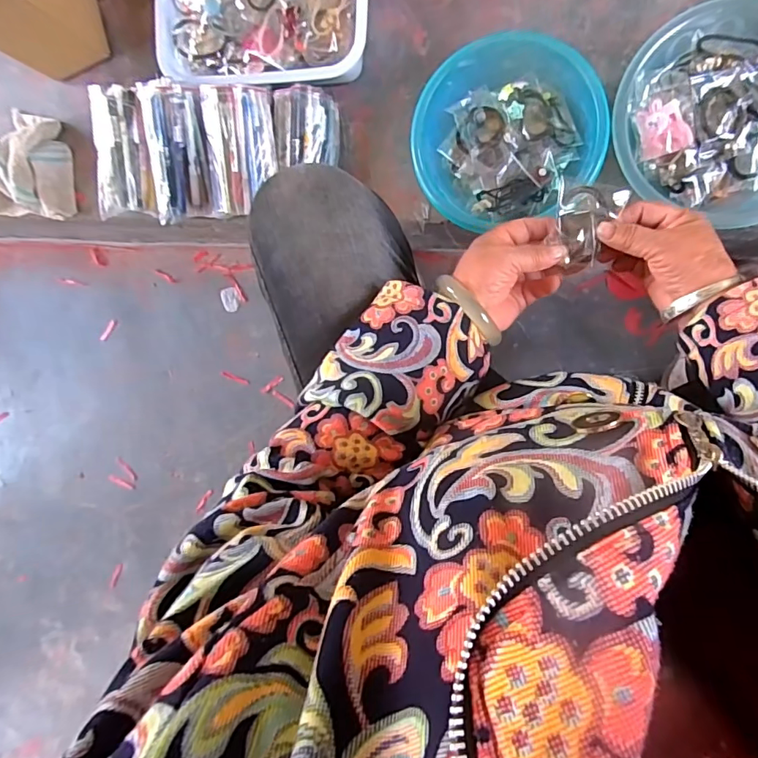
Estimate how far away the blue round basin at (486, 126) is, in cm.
59.7
